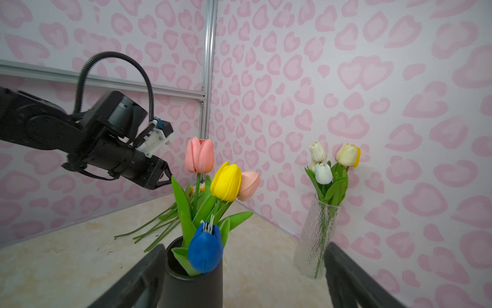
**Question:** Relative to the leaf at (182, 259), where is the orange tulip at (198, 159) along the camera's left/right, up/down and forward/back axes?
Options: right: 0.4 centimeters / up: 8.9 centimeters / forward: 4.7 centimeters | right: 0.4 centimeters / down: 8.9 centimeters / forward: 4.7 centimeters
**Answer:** right: 0.4 centimeters / up: 8.9 centimeters / forward: 4.7 centimeters

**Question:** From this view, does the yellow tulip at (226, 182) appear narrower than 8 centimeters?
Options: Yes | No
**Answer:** Yes

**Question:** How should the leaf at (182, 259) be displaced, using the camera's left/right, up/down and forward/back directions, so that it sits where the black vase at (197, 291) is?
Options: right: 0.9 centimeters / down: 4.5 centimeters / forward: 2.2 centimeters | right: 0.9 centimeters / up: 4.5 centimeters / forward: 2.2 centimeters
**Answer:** right: 0.9 centimeters / down: 4.5 centimeters / forward: 2.2 centimeters

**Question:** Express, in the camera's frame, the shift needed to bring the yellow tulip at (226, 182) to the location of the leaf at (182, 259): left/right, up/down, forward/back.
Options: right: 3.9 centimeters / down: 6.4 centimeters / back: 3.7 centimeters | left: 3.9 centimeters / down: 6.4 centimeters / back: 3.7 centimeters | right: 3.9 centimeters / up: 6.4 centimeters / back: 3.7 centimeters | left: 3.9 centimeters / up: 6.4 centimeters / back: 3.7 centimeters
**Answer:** left: 3.9 centimeters / down: 6.4 centimeters / back: 3.7 centimeters

